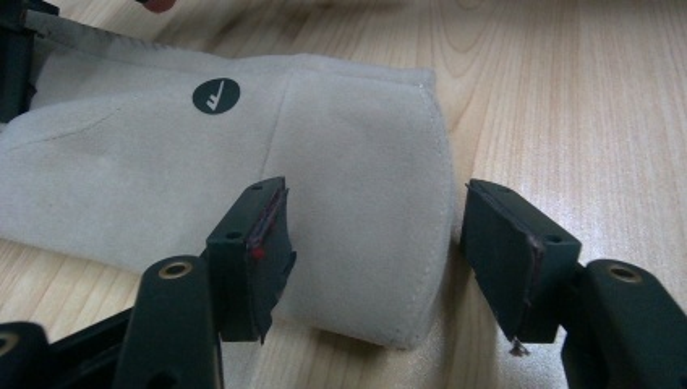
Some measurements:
| estimated depth of pixel (456, 72) | 14.4cm |
| deeper of pixel (674, 190) and pixel (537, 329) | pixel (674, 190) |
| distance from camera to pixel (629, 112) | 12.5cm |
| farther object (pixel (397, 166) | pixel (491, 78)) | pixel (491, 78) |
| pixel (576, 41) range from camera | 14.4cm |
